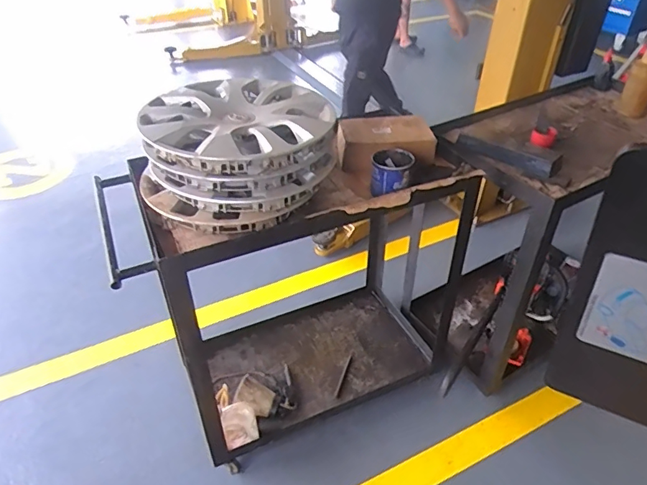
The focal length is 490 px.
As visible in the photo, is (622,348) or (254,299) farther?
(254,299)

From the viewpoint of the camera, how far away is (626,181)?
299 mm

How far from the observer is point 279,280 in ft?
7.212

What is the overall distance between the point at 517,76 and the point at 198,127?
1.639 meters

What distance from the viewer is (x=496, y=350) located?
150.6cm

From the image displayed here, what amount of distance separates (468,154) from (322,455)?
1034 millimetres

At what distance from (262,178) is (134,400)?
3.664 ft

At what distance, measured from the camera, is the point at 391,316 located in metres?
1.927

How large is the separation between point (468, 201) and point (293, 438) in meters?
0.923

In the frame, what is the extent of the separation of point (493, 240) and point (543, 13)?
43.31 inches

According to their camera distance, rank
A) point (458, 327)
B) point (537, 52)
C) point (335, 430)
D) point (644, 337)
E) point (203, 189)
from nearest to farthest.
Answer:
point (644, 337)
point (203, 189)
point (335, 430)
point (458, 327)
point (537, 52)

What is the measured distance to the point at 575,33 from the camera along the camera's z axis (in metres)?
2.103

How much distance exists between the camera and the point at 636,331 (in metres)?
0.360

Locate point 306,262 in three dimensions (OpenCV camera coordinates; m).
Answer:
(-0.080, 0.091, 2.262)

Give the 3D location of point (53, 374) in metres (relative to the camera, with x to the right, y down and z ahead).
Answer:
(-1.038, 0.508, 1.862)

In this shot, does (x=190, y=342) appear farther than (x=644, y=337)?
Yes

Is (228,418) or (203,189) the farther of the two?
(228,418)

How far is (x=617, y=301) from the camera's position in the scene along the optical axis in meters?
0.355

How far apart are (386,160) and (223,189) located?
0.432 metres

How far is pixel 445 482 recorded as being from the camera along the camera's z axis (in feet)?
4.992

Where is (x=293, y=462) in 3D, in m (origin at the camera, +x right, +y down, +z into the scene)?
(-0.096, 0.698, 1.539)

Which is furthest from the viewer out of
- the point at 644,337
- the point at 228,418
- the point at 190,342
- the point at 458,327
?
the point at 458,327

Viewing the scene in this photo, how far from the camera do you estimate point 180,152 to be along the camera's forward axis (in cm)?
99.5
